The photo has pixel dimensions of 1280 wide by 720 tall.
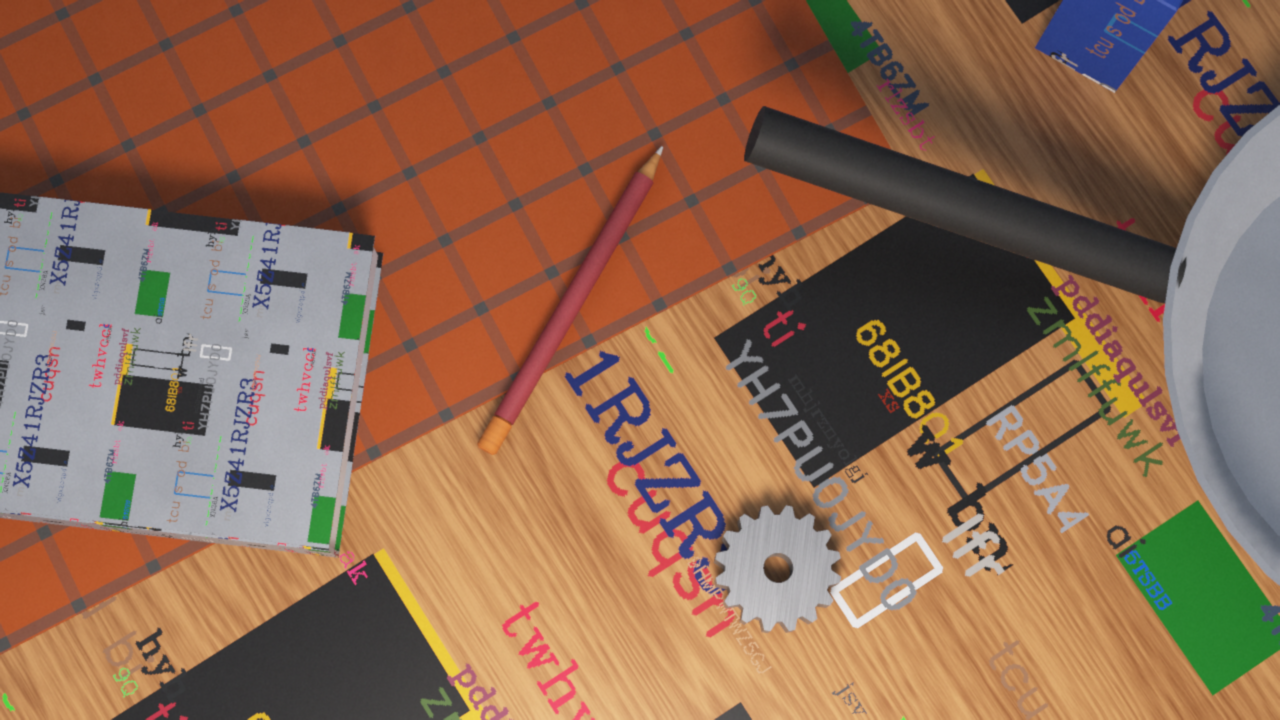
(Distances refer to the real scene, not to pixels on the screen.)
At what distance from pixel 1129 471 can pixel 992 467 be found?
54mm

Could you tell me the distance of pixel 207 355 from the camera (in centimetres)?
73.2

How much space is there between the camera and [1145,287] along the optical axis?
2.388 feet

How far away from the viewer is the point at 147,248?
740mm

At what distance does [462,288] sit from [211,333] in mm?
100

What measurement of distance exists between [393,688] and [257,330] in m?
0.147

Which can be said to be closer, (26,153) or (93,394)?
(93,394)

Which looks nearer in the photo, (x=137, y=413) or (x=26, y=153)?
(x=137, y=413)

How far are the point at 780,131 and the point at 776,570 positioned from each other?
172 mm

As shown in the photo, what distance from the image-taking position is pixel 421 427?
0.756m

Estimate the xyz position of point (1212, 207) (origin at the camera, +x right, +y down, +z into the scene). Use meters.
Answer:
(0.221, -0.059, 0.737)

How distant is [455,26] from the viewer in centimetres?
78.8

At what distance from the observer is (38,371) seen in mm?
731

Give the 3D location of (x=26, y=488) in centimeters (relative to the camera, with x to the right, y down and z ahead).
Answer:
(-23.1, 4.8, 72.2)

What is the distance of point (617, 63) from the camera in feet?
2.577

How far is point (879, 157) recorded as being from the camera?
0.710m
